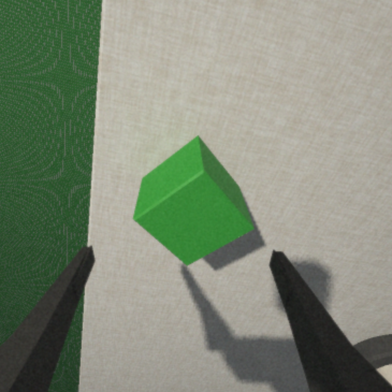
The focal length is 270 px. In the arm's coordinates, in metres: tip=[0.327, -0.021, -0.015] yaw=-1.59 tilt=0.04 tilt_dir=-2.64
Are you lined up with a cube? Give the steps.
Cube: pixel (191, 204)
Where the gripper would land: (181, 214)
Gap right in the picture ≈ 0.005 m
Gap up in the picture ≈ 0.007 m
Picture right, in the arm's axes = (cos(yaw), sin(yaw)) = (cos(-1.59), sin(-1.59)) = (-0.019, -1.000)
Picture up, in the arm's axes = (-sin(yaw), cos(yaw)) = (1.000, -0.019)
Move = gap right · picture right + gap up · picture up = 0.005 · (-0.019, -1.000) + 0.007 · (1.000, -0.019) = (0.007, -0.005) m
Target = tip + move = (0.327, -0.021) + (0.007, -0.005) = (0.334, -0.026) m
Distance to move = √(0.007² + (-0.005)²) = 0.009 m
Lined up (within 0.02 m)? 0.009 < 0.02, so yes
